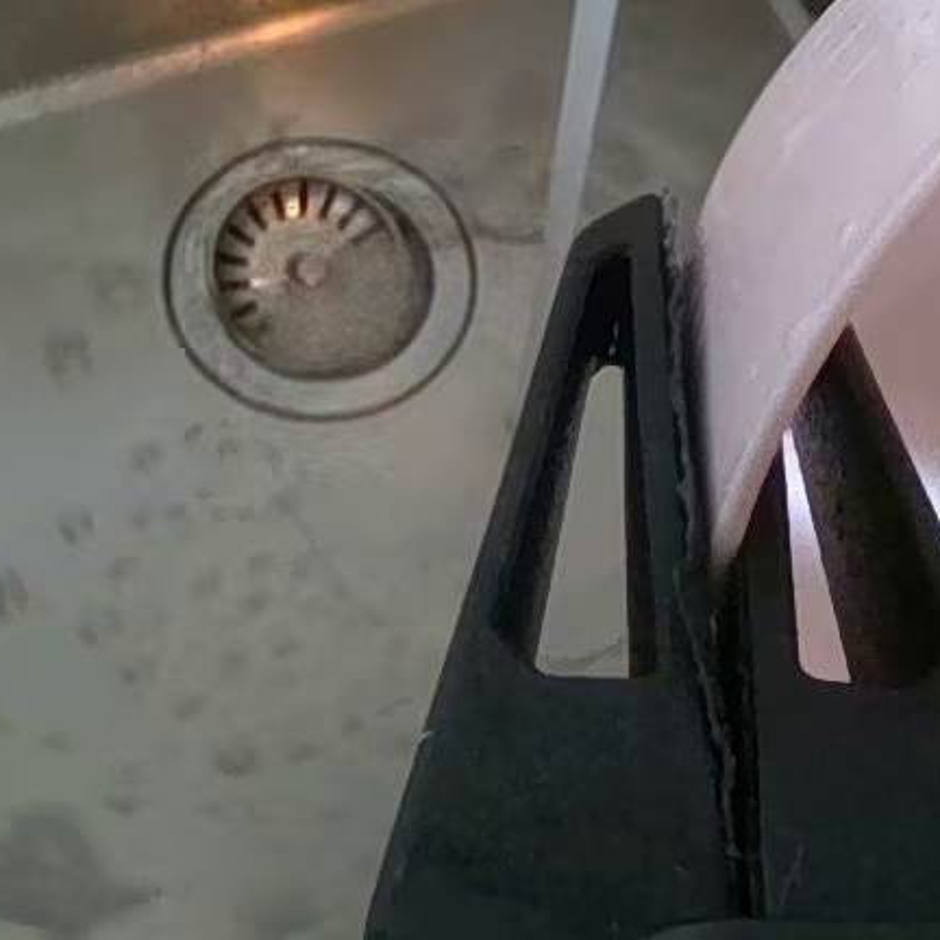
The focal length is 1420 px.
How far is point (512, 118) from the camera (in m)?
0.56
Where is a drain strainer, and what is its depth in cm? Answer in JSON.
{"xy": [316, 249], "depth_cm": 53.4}
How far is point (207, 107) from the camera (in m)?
0.55
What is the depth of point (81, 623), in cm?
47.6
